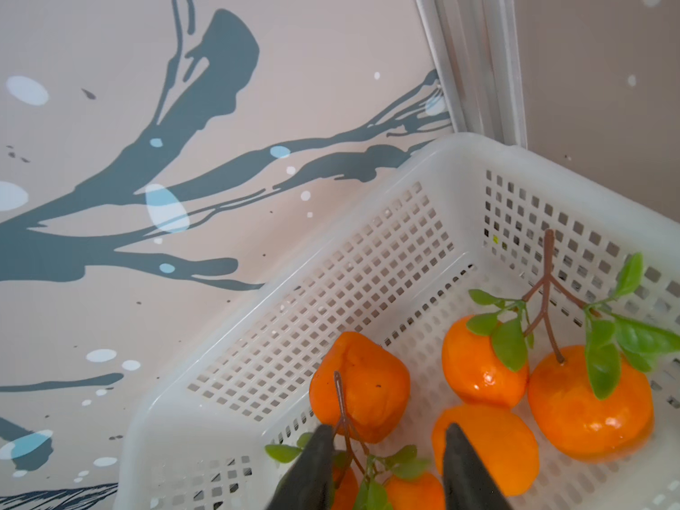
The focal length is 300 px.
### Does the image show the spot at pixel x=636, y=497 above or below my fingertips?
Below.

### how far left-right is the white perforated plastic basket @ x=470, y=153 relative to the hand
Right by 2.4 in.

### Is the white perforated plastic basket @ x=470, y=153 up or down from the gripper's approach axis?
Up.

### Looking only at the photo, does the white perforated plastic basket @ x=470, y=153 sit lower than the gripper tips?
No.

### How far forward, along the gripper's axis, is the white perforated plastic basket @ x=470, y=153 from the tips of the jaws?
~6.9 in.

